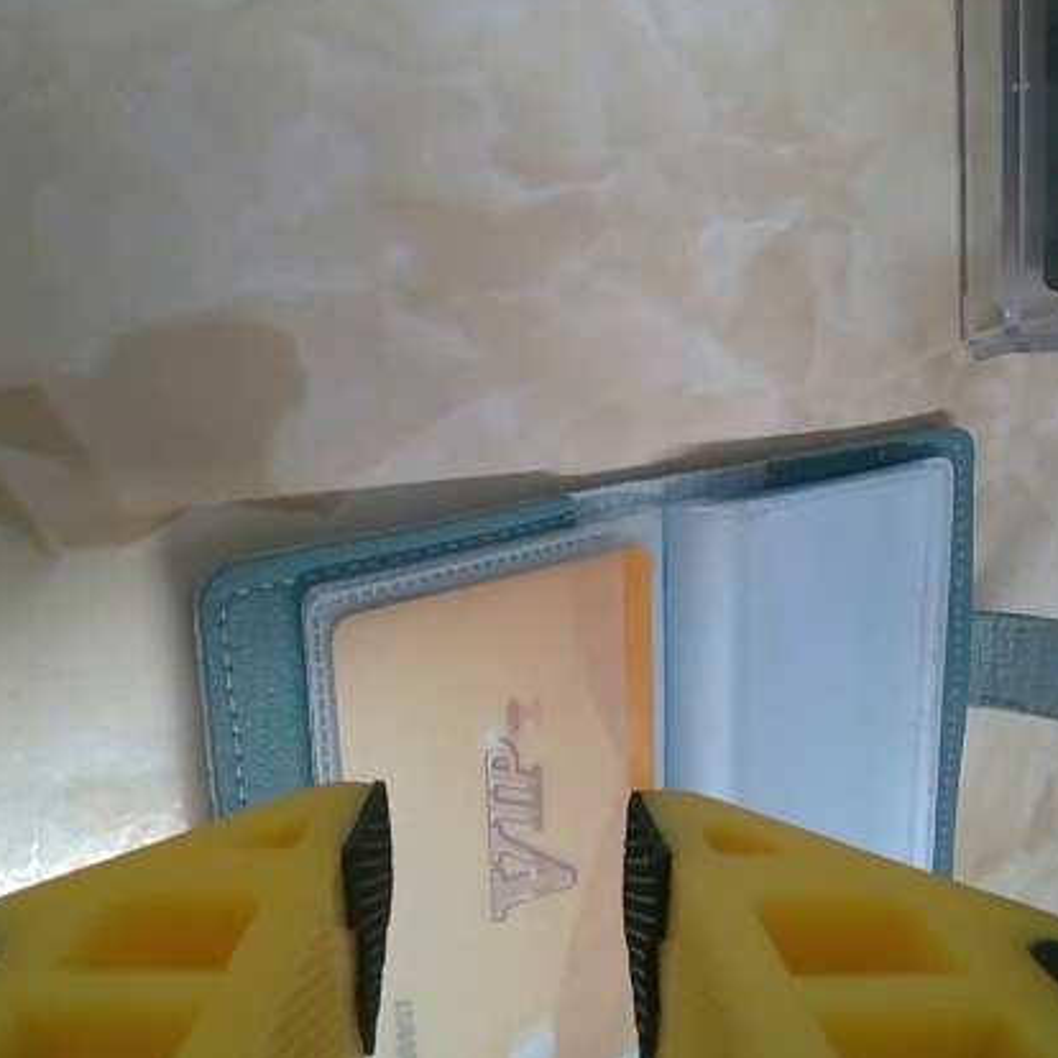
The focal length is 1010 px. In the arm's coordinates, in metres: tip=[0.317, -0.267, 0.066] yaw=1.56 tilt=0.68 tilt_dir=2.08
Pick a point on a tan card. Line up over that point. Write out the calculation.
Tan card: at (497, 691)
Where the gripper would land: (318, 697)
Error right in the picture ≈ 0.026 m
Error up in the picture ≈ -0.004 m
Picture right, in the arm's axes = (cos(yaw), sin(yaw)) = (cos(1.56), sin(1.56)) = (0.011, 1.000)
Picture up, in the arm's axes = (-sin(yaw), cos(yaw)) = (-1.000, 0.011)
Move = error right × picture right + error up × picture up = 0.026 × (0.011, 1.000) + (-0.004) × (-1.000, 0.011) = (0.004, 0.026) m
Target = tip + move = (0.317, -0.267) + (0.004, 0.026) = (0.321, -0.241) m
Distance to move = √(0.004² + 0.026²) = 0.026 m
Lined up before moving (within 0.02 m)? 0.026 ≥ 0.02, so no
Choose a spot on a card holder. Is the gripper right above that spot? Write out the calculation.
Card holder: at (826, 614)
Where the gripper would land: (318, 697)
Error right in the picture ≈ 0.092 m
Error up in the picture ≈ -0.002 m
Picture right, in the arm's axes = (cos(yaw), sin(yaw)) = (cos(1.56), sin(1.56)) = (0.011, 1.000)
Picture up, in the arm's axes = (-sin(yaw), cos(yaw)) = (-1.000, 0.011)
Move = error right × picture right + error up × picture up = 0.092 × (0.011, 1.000) + (-0.002) × (-1.000, 0.011) = (0.003, 0.092) m
Target = tip + move = (0.317, -0.267) + (0.003, 0.092) = (0.320, -0.175) m
Distance to move = √(0.003² + 0.092²) = 0.092 m
Lined up (within 0.02 m)? 0.092 ≥ 0.02, so no
